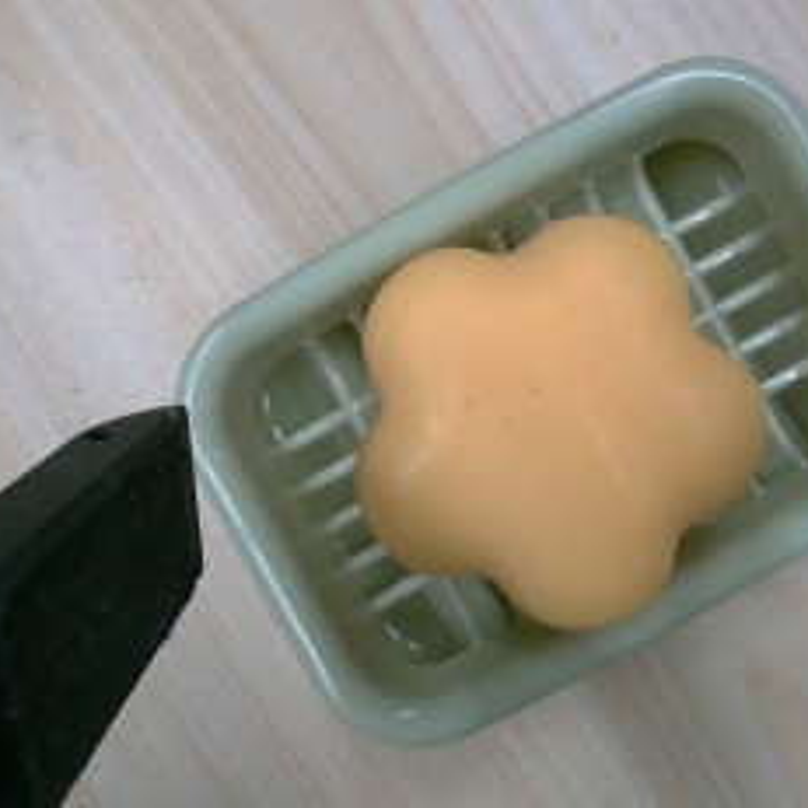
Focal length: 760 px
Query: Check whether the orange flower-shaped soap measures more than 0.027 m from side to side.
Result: yes
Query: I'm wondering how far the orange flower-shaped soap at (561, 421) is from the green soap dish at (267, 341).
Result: about 0.056 m
